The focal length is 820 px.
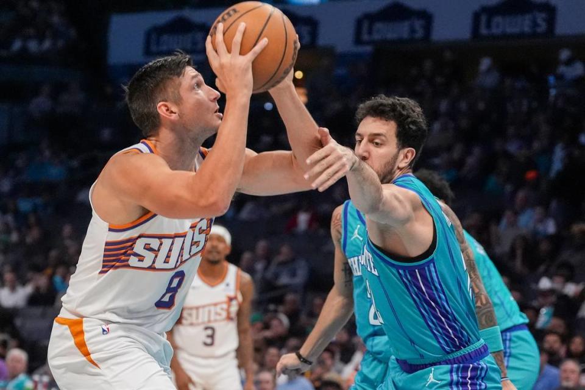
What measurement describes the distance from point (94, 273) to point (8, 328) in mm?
9039

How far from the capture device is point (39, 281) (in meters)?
13.5

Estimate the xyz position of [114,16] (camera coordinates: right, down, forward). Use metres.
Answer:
(-4.47, -4.47, 20.47)

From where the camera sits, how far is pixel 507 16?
48.4ft

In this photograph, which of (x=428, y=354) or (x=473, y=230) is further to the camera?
(x=473, y=230)

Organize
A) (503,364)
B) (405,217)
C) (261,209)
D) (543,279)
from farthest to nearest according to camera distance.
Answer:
(261,209)
(543,279)
(503,364)
(405,217)

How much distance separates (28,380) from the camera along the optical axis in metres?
9.50

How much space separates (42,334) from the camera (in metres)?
12.5

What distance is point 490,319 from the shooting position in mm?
4117

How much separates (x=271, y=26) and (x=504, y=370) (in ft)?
6.73

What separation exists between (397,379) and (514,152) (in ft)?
31.7

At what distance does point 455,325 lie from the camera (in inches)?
144

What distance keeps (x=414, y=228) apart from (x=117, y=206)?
126 centimetres

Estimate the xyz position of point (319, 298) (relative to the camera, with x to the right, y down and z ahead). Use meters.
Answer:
(0.35, 1.38, 10.84)

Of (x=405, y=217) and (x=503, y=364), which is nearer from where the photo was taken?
(x=405, y=217)

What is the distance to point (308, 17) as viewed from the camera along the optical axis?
17.7 m

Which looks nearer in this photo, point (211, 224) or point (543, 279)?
point (211, 224)

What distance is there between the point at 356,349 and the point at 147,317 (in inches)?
235

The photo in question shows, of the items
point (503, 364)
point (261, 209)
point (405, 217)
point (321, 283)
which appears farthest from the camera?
point (261, 209)

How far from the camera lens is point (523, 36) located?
14.5m

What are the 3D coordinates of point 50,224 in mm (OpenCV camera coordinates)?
(-4872, 596, 16453)

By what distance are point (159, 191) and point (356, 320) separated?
6.64ft

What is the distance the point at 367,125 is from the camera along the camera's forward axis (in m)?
3.99
